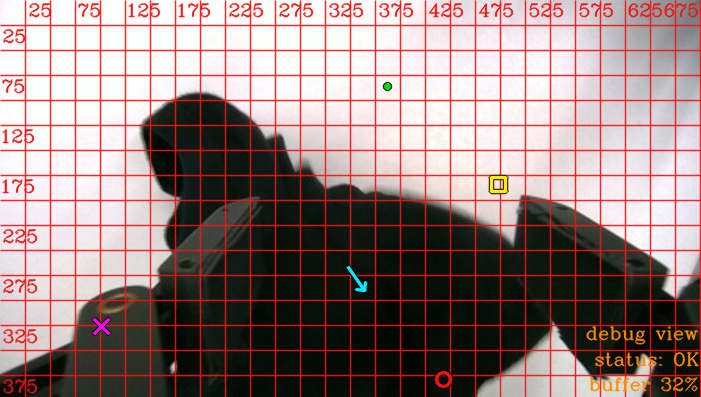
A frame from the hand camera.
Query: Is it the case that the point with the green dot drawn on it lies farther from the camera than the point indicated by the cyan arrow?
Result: yes
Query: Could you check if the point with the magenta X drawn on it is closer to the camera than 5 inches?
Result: yes
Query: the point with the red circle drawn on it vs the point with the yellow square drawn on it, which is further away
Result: the point with the yellow square drawn on it
